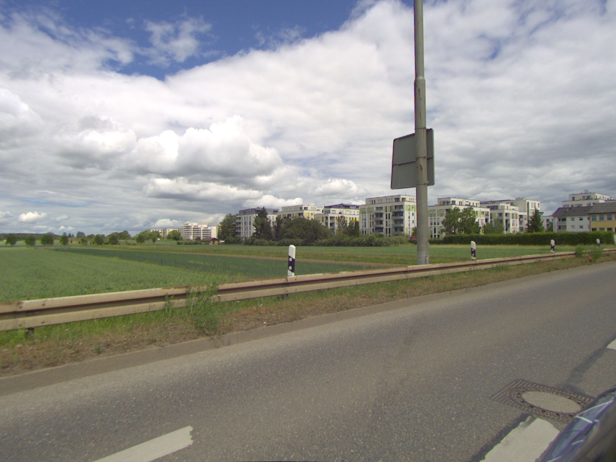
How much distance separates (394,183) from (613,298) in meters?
5.83

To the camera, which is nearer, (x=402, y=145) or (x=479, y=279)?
(x=479, y=279)

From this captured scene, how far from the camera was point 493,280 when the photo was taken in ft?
35.9

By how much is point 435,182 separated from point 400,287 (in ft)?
11.9

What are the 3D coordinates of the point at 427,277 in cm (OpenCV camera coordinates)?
(312, 115, 1026)

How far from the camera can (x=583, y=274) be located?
575 inches

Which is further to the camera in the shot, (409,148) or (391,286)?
(409,148)

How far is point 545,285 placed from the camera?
11.4 meters

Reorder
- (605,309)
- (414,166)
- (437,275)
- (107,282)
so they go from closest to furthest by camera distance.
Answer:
1. (605,309)
2. (437,275)
3. (414,166)
4. (107,282)

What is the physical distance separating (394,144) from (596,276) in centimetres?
862

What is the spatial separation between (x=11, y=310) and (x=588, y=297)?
52.6 feet

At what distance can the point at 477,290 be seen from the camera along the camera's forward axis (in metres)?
9.91

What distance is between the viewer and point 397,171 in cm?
1170

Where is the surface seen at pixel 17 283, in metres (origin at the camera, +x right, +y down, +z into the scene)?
(-14.72, 2.56, 18.40)

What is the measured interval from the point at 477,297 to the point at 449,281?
78 centimetres

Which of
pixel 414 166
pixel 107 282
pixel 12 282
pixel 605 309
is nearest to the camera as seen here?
pixel 605 309

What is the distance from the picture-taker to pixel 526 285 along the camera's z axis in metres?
11.2

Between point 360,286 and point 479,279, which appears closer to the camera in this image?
point 360,286

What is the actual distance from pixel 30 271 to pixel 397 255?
1640 inches

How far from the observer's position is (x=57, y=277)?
21691mm

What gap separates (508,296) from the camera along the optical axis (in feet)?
30.9

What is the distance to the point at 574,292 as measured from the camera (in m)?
10.2

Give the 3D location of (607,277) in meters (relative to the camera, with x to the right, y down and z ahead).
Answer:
(10.21, 1.51, 13.85)
